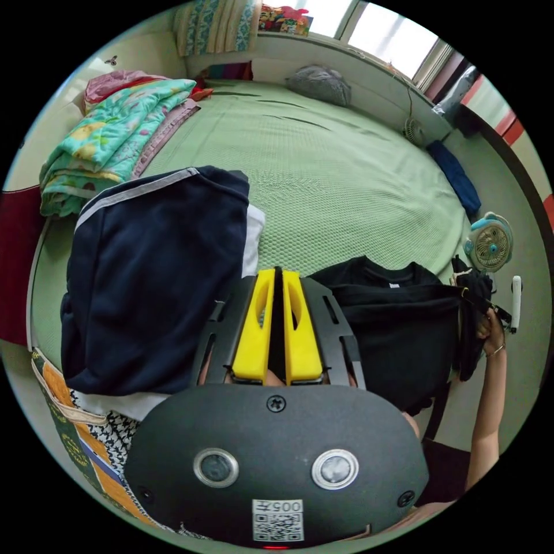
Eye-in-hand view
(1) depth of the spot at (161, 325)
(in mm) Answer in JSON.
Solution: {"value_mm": 160}
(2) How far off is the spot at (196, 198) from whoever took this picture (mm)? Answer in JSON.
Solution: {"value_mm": 162}
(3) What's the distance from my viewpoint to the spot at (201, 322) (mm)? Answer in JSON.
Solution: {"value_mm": 176}
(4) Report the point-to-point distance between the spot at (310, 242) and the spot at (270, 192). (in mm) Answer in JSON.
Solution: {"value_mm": 132}
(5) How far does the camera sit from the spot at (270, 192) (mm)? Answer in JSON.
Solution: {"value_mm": 294}
